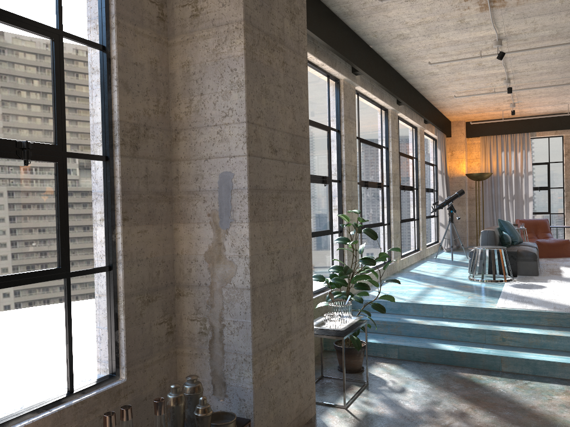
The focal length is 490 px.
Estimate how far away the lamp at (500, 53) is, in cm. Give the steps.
Edges: (496, 39), (502, 60)
True span ≈ 27.3 cm
Span in pixels = √((502 - 496)² + (60 - 39)²) = 22 px
Depth = focal length × true span / span in pixels = 490 × 27.3 / 22 = 608.0 cm
